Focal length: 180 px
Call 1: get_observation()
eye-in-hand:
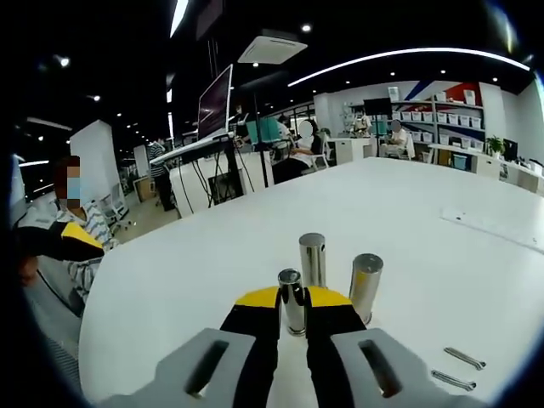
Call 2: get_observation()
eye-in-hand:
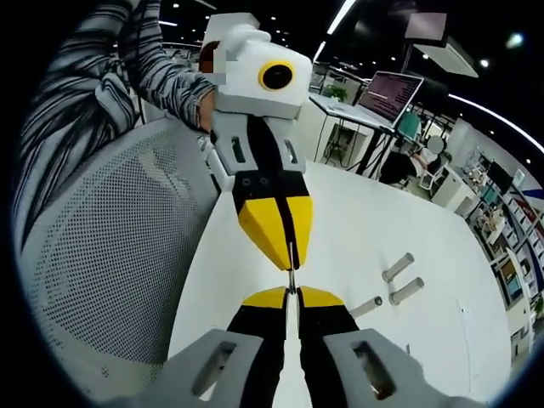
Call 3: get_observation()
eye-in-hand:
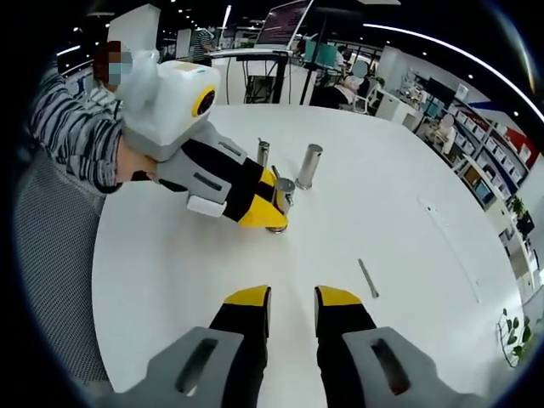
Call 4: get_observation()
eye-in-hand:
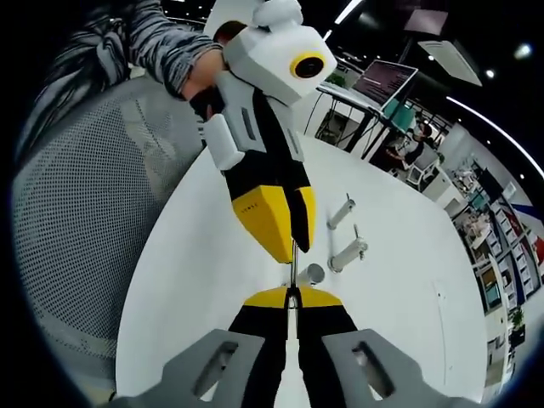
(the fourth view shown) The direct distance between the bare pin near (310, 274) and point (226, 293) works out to 94 mm.
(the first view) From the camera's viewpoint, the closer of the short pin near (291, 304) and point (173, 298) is the short pin near (291, 304).
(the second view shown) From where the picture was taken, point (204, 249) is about 235 mm away.
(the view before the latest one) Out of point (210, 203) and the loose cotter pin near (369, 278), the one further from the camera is the loose cotter pin near (369, 278).
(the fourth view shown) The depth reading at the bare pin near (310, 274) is 153 mm.
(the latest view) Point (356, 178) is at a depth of 462 mm.
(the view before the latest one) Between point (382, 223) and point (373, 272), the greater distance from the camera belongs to point (382, 223).
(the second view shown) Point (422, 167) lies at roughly 1800 mm from the camera.
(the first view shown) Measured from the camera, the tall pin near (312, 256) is 129 mm away.
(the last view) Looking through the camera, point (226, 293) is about 173 mm away.
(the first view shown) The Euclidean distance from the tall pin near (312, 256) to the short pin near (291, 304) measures 39 mm.
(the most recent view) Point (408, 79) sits 379 mm from the camera.
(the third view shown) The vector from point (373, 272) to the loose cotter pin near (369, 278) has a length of 11 mm.
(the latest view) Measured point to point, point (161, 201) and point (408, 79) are 762 mm apart.
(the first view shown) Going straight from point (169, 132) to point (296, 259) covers 5727 mm.
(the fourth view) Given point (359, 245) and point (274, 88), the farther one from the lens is point (359, 245).
